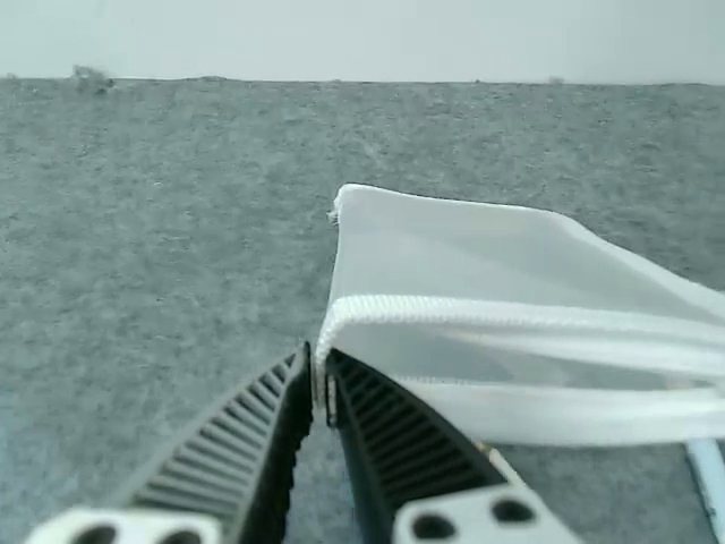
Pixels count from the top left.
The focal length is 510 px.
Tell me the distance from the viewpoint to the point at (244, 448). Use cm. 9.3 centimetres
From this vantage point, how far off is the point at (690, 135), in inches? 12.8 inches
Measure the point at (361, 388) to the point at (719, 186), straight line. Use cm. 28.9 centimetres
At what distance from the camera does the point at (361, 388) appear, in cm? 11.3 centimetres
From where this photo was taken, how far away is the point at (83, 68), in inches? 14.2 inches
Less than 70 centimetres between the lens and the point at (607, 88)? yes
